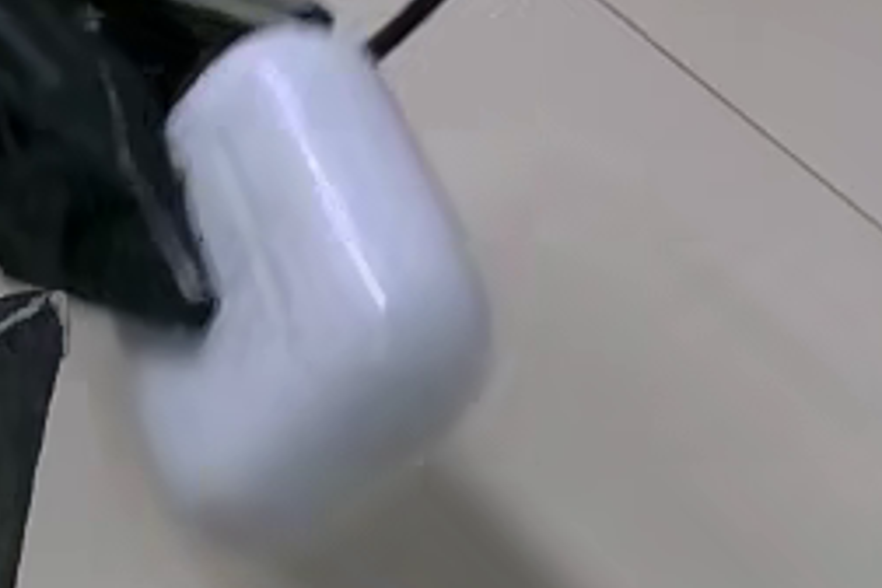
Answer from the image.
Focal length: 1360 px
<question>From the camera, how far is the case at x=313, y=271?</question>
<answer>134 millimeters</answer>
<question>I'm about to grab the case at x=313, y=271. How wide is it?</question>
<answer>37 millimeters</answer>
